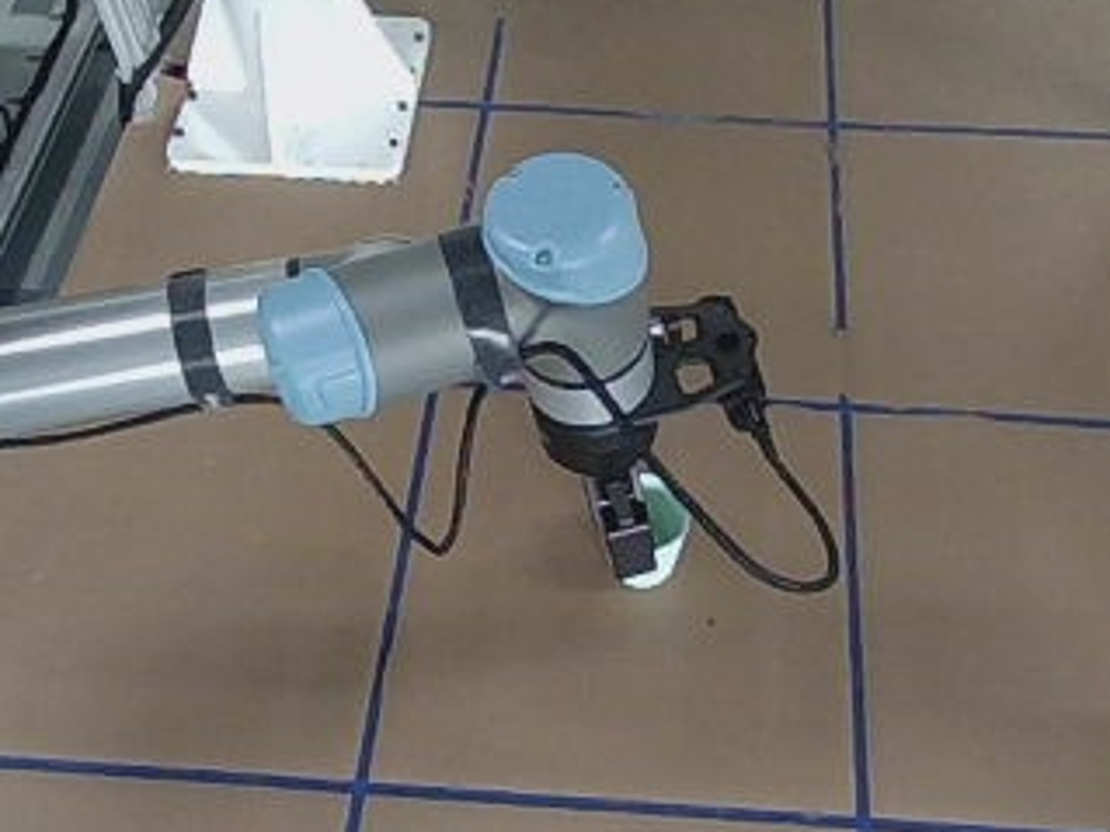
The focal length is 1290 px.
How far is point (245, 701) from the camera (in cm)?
106.3
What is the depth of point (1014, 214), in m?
1.390
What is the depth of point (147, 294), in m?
0.735
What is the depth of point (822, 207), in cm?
139.1
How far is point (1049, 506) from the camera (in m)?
1.172
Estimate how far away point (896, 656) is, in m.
1.088
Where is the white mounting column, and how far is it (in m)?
(283, 67), 1.359 m
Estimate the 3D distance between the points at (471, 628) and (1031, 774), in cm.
47.4
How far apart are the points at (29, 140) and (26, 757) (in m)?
1.780
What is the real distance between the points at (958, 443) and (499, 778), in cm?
53.0
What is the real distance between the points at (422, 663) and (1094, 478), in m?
0.635
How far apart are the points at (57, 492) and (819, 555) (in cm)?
69.8
